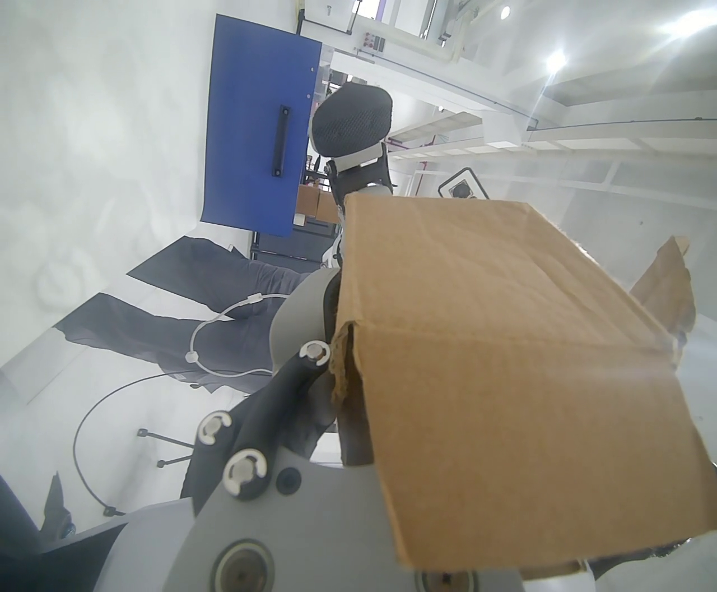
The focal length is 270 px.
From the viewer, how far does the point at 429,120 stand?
587.9 centimetres

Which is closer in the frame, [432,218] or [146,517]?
[432,218]

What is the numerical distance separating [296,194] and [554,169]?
5.980 m

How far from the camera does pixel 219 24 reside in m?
0.453

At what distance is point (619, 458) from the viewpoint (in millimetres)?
51

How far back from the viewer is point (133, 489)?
5.631ft

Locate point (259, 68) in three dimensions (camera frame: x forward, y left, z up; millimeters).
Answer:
(493, 170, 435)

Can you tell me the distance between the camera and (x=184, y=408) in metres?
2.503

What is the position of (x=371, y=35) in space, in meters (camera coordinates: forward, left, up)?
(4.322, -0.397, 4.424)

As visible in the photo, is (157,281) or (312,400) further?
(157,281)

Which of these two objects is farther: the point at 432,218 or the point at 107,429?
the point at 107,429

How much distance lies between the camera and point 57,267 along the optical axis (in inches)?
8.22

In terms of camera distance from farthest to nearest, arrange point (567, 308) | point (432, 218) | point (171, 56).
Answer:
point (171, 56) > point (432, 218) > point (567, 308)

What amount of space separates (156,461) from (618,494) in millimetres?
2847

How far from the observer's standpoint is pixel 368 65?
4.560 metres

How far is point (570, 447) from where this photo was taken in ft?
0.172

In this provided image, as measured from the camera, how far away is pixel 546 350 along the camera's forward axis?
0.063m

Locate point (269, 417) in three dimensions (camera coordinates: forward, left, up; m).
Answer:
(0.069, 0.021, -0.032)

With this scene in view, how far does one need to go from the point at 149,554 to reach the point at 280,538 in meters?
0.449

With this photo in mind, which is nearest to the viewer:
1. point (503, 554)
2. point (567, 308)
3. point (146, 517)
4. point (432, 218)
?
point (503, 554)

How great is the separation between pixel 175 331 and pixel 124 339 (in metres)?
0.149

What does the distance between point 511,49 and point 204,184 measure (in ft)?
20.484

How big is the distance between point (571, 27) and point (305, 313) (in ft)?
19.496
